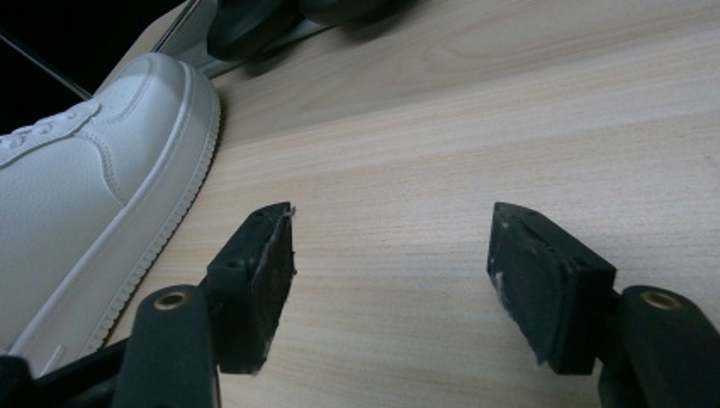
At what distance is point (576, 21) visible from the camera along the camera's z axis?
15.0 cm

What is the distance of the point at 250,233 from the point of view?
0.08 meters

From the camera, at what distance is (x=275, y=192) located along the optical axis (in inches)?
7.58

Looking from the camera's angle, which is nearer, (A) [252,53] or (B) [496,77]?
(B) [496,77]

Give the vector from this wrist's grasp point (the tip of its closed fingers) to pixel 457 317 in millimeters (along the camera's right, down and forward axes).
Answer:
(21, 28, 0)

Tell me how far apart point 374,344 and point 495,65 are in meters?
0.13

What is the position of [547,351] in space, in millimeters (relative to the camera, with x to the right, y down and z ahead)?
(36, 28, 70)

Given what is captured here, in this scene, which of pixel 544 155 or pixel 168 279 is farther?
pixel 168 279

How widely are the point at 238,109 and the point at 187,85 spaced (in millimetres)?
36

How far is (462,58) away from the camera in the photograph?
0.17m

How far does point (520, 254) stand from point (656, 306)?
0.02m

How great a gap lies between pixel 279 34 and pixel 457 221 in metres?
0.20

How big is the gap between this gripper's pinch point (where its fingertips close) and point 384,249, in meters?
0.03

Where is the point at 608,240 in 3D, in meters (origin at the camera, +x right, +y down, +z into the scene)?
(0.070, 0.010, 0.102)

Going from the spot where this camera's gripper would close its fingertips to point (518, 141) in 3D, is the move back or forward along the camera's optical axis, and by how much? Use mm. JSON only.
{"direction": "forward", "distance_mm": 22}

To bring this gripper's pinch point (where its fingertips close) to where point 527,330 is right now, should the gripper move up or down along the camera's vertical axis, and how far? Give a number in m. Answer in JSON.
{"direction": "down", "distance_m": 0.020}

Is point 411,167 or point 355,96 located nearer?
point 411,167

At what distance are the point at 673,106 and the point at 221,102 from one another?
0.28 m

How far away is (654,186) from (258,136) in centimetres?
19.8

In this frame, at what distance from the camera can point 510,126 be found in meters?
0.14

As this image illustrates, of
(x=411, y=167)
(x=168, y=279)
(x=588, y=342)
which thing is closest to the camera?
(x=588, y=342)

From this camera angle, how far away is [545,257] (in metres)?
0.07

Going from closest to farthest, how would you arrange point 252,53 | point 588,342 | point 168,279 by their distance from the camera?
point 588,342 < point 168,279 < point 252,53

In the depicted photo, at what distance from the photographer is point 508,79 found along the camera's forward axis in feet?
0.50

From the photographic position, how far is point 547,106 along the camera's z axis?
136 millimetres

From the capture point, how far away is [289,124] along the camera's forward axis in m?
0.22

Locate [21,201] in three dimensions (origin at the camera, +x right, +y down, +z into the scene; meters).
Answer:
(-0.160, -0.001, 0.173)
